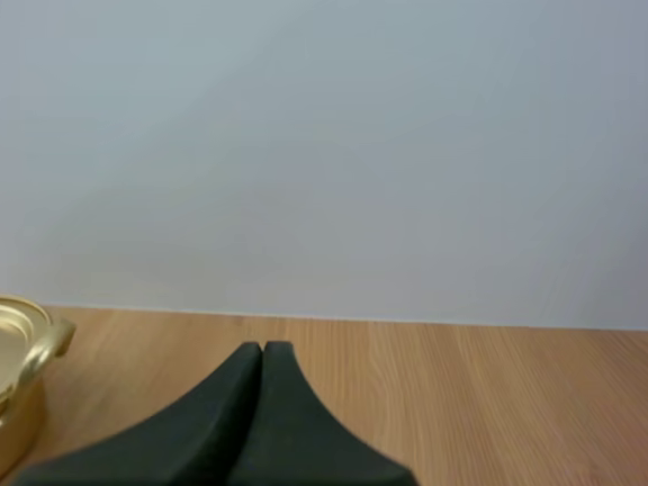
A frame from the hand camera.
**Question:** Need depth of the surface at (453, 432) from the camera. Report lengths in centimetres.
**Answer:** Its depth is about 31.4cm.

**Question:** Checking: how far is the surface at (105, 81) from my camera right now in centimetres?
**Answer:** Approximately 36.0cm.

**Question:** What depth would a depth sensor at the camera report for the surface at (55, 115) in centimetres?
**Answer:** Roughly 37.4cm from the viewpoint.

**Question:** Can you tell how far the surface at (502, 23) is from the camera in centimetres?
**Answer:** The camera is 32.9cm from the surface at (502, 23).

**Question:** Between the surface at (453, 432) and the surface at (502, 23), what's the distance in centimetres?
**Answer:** It's about 30.7cm.

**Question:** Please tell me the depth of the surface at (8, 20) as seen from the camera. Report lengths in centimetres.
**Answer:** Depth: 34.4cm.

